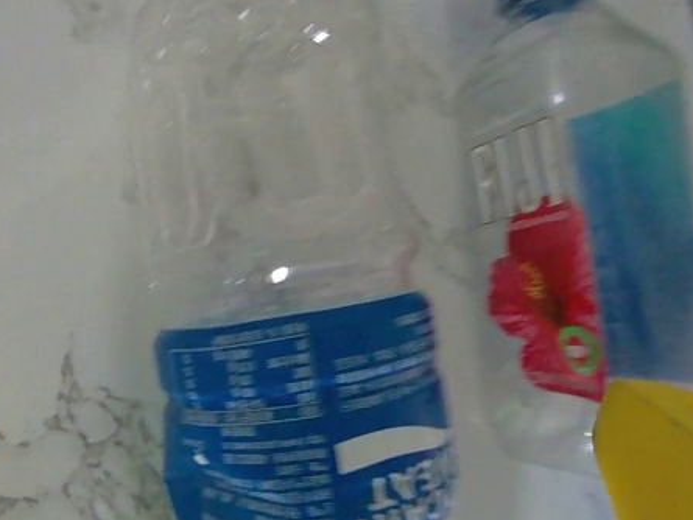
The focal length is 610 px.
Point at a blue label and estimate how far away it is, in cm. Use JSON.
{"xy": [310, 461], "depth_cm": 10.9}
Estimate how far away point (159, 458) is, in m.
0.157
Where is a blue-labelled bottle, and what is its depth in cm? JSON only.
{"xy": [594, 287], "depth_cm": 15.1}
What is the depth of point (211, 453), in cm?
11.8
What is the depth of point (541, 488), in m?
0.194
